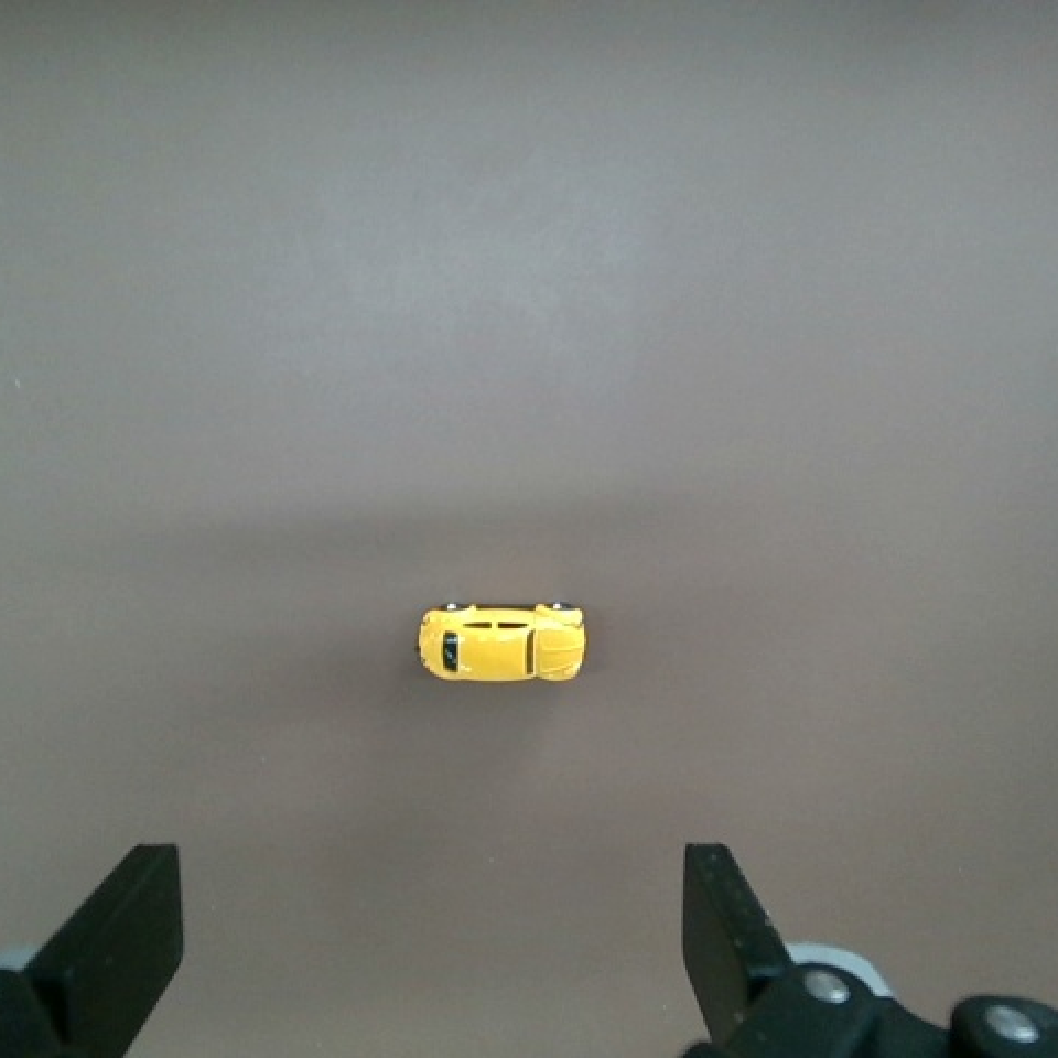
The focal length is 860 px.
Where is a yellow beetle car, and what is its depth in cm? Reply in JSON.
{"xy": [494, 644], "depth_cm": 53.6}
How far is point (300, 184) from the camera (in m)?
0.519
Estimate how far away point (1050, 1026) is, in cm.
9.2
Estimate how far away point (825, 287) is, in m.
0.540
